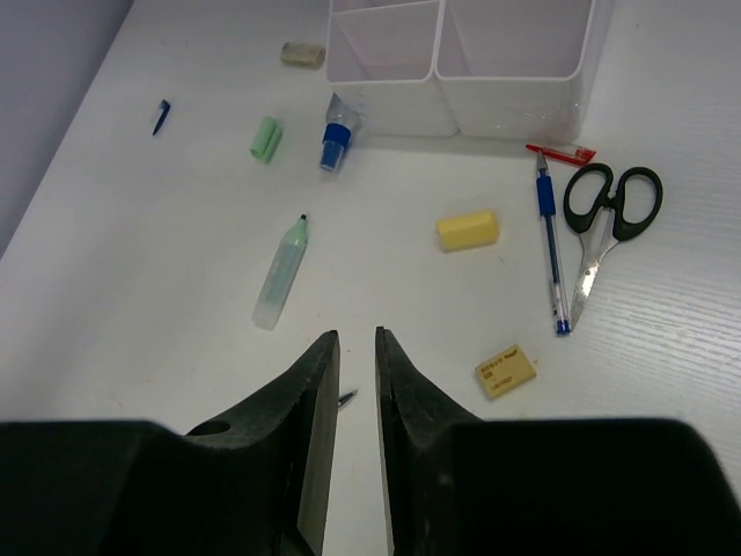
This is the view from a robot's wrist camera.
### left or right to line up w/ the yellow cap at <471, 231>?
right

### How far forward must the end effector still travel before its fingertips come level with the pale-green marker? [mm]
196 mm

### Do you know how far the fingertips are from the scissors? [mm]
225 mm

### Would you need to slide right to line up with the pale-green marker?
nope

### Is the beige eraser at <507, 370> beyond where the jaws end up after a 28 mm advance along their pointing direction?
yep

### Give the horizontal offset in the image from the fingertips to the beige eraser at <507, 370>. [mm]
right 91 mm

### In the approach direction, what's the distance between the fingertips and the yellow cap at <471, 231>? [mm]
154 mm

